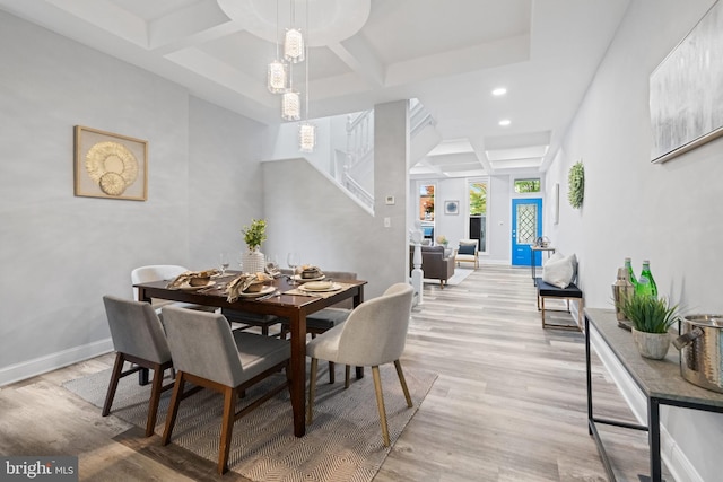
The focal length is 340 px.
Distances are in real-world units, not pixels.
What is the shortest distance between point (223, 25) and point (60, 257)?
2.34m

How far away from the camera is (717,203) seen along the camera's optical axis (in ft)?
4.30

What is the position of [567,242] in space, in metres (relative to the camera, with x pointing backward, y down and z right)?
(-5.13, 0.02, 3.12)

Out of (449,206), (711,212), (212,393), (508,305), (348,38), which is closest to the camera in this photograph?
(711,212)

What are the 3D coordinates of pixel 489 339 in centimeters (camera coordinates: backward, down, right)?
(-354, 102, 134)

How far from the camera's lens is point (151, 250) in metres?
3.52

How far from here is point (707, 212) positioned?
54.3 inches

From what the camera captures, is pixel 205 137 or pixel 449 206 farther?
pixel 449 206

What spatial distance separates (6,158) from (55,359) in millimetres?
1634

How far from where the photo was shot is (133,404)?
224 cm

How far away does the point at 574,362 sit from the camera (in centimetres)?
291

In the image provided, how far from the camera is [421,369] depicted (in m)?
2.78

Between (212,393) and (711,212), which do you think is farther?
(212,393)

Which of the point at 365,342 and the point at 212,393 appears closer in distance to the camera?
the point at 365,342

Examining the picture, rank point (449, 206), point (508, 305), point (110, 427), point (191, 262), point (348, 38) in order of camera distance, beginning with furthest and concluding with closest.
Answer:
point (449, 206), point (508, 305), point (191, 262), point (348, 38), point (110, 427)

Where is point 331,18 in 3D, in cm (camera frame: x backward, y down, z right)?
(-255, -167, -22)

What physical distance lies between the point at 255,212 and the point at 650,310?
15.4 feet

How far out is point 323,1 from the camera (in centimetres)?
242

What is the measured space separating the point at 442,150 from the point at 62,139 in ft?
22.9

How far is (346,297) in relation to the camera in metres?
2.32

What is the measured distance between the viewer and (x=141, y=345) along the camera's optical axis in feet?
6.42

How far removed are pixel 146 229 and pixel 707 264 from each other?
417cm

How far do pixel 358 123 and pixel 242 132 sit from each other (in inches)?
109
